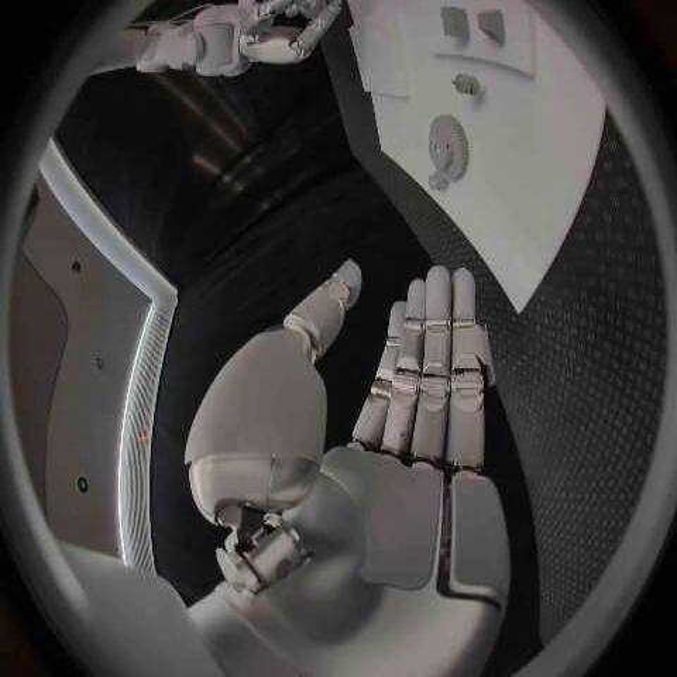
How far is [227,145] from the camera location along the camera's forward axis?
0.811 meters

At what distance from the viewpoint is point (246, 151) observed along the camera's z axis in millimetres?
883

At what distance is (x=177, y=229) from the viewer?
1.057m

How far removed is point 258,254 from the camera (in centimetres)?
118.5

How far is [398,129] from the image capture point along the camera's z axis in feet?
0.760

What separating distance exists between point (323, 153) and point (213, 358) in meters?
1.261

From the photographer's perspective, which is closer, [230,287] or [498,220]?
[498,220]

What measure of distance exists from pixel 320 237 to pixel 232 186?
710mm

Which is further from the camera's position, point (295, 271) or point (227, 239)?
point (227, 239)

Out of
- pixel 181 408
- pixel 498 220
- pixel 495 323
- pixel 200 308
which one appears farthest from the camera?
pixel 200 308

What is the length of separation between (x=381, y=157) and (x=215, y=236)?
4.730ft

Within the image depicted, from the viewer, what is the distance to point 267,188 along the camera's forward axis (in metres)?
1.125

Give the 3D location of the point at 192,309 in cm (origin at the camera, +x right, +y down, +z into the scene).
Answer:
(-118.8, -18.3, 126.0)

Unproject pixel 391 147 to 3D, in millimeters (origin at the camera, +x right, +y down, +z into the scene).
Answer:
(92, -283, 283)

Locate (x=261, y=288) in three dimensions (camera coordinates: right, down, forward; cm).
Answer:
(-47.3, -23.6, 107.0)

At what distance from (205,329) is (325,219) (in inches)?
39.11

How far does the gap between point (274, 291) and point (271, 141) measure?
75.7 cm

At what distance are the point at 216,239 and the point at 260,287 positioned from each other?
65.7cm

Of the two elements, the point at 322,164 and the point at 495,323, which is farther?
the point at 322,164

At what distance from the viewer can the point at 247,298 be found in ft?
3.556

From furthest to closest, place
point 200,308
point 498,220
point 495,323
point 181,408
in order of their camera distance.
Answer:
point 200,308 > point 181,408 > point 495,323 > point 498,220

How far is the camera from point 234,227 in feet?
4.128

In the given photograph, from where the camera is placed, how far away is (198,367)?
104.1 cm
